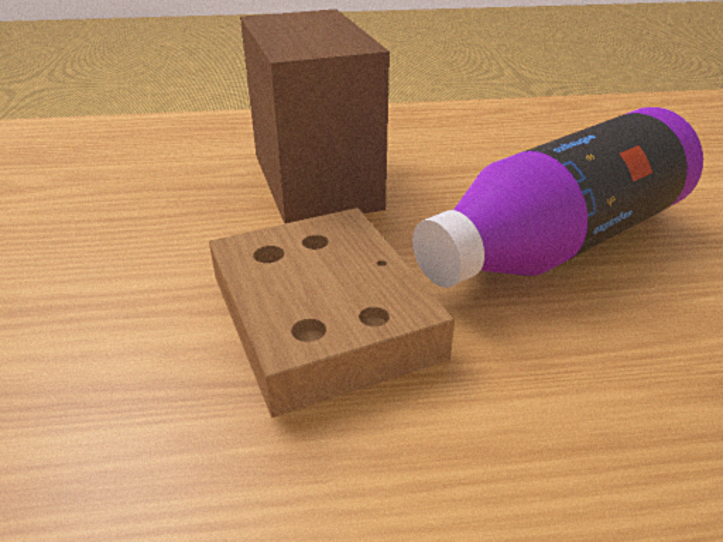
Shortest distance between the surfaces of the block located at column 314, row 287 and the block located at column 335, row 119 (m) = 0.027
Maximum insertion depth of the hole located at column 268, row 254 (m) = 0.008
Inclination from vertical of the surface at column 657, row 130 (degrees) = 68
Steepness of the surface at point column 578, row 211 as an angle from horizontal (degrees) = 63
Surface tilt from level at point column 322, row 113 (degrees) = 90
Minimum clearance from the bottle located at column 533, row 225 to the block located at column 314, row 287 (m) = 0.007
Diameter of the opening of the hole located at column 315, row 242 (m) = 0.012
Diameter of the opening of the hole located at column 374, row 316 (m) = 0.012
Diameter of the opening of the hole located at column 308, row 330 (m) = 0.013
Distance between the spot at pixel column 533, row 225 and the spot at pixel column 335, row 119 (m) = 0.111
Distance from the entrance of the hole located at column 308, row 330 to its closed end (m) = 0.006
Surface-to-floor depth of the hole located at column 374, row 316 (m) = 0.006
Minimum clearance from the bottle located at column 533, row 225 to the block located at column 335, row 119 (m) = 0.052
